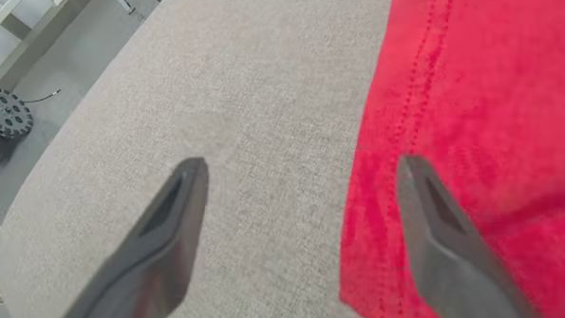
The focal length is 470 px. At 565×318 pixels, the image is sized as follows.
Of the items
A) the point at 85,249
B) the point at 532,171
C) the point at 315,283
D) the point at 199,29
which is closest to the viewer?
the point at 532,171

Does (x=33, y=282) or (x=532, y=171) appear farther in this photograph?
(x=33, y=282)

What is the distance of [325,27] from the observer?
0.256 m

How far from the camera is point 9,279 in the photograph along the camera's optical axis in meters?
0.383

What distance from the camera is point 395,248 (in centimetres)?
12.6

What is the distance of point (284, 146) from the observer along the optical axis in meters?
0.222

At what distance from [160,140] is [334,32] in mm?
135

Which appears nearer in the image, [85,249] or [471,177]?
[471,177]

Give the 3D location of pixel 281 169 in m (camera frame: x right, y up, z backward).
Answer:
(0.000, -0.005, -0.215)

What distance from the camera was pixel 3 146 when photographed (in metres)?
1.452

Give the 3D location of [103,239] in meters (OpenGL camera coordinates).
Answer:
(-0.109, -0.049, -0.292)

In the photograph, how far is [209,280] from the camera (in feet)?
0.699

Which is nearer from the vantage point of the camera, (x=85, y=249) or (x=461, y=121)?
(x=461, y=121)

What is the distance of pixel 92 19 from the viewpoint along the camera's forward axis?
1859 millimetres

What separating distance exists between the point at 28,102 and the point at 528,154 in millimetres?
1880

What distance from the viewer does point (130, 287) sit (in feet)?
0.238

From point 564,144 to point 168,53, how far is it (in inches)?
13.33

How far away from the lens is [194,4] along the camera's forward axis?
0.422m

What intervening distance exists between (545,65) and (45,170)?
0.428 m

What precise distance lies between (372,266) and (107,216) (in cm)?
22.1

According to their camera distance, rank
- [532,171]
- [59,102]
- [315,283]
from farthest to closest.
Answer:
1. [59,102]
2. [315,283]
3. [532,171]

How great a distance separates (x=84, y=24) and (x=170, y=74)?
69.38 inches

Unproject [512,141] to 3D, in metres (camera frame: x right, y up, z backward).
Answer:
(0.055, 0.004, -0.110)
